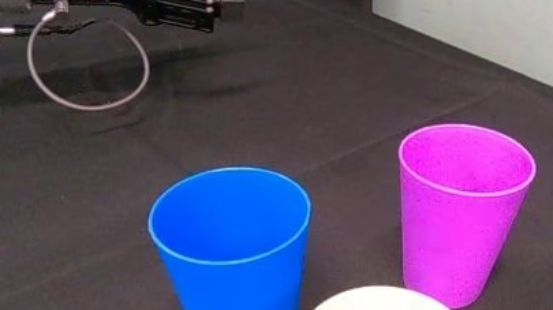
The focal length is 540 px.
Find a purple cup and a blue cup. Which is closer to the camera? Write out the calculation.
Purple cup: at (466, 174), depth ≈ 29.1 cm
Blue cup: at (228, 228), depth ≈ 25.2 cm
Compare the depths: 25.2 < 29.1
Closer to the camera: blue cup
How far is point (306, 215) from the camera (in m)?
0.21
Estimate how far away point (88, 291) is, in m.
0.29
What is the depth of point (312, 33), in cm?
60.8
